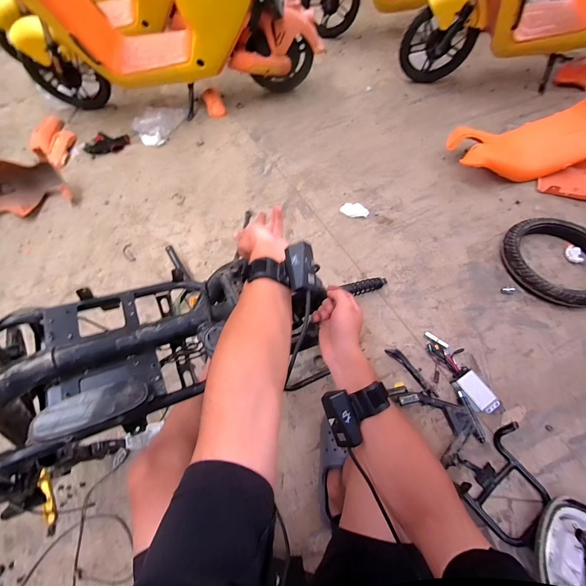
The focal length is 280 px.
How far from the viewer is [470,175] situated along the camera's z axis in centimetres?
123.6

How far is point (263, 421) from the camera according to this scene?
24.6cm

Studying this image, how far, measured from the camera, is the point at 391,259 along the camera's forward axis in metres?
1.07

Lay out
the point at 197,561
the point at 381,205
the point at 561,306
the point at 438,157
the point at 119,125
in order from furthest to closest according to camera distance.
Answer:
the point at 119,125
the point at 438,157
the point at 381,205
the point at 561,306
the point at 197,561

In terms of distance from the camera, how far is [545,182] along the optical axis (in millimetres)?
1235

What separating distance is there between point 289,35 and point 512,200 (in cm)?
128.2

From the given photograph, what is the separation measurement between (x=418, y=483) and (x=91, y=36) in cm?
196.5

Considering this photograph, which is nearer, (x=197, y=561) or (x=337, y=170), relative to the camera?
(x=197, y=561)

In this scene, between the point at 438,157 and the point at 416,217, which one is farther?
the point at 438,157

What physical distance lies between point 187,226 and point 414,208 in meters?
0.97

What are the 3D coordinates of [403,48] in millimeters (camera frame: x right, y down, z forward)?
(603, -1332, 1535)

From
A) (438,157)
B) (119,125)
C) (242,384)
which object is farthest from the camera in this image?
(119,125)

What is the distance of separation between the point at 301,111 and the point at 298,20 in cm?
37.1

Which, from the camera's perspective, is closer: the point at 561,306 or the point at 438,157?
the point at 561,306

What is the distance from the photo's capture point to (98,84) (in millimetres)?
1554

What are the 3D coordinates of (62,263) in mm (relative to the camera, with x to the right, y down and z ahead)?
(-926, -119, 1131)

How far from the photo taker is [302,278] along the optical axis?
34.0 centimetres

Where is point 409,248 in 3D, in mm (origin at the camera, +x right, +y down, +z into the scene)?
(454, -171, 1091)

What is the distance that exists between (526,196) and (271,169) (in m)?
1.13

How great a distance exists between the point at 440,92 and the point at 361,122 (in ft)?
1.91

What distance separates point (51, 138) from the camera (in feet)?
4.84

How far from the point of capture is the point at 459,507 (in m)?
0.33

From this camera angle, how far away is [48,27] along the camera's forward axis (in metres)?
1.23
